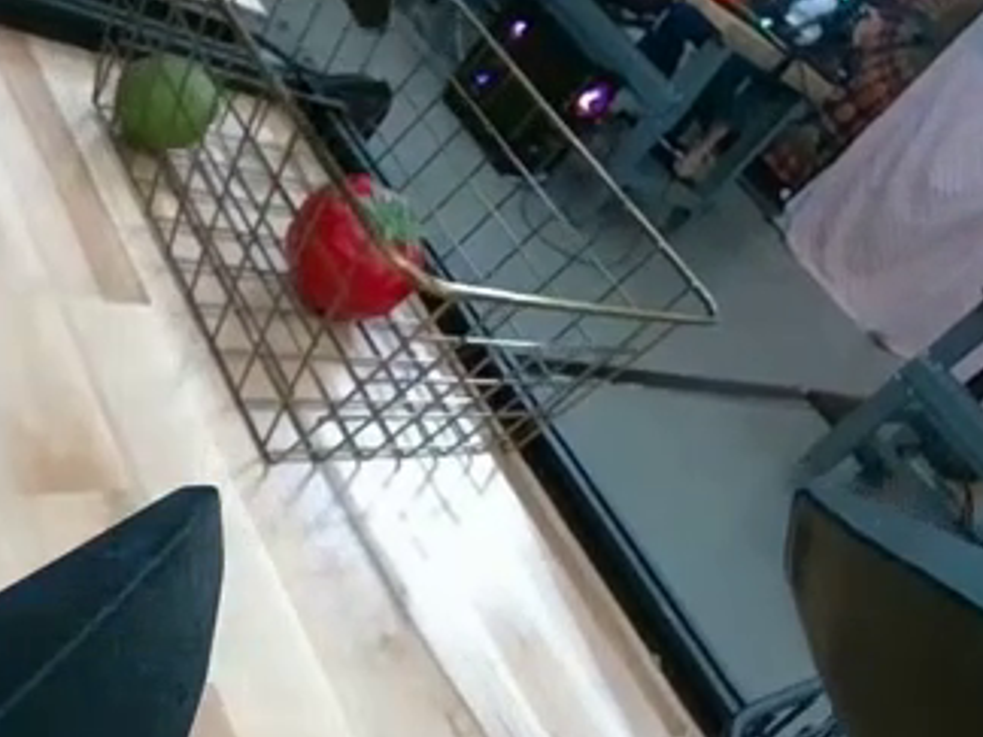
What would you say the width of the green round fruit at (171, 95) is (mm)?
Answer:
Best guess: 52 mm.
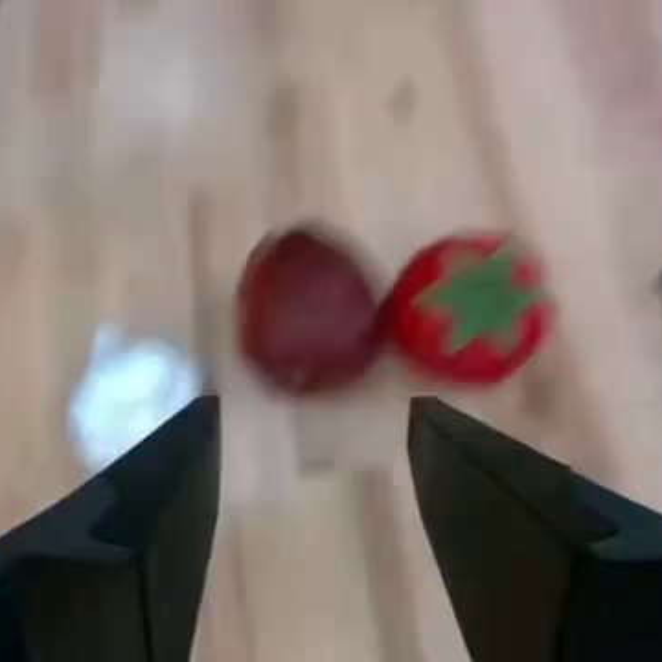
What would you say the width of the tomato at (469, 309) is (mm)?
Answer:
Best guess: 62 mm.
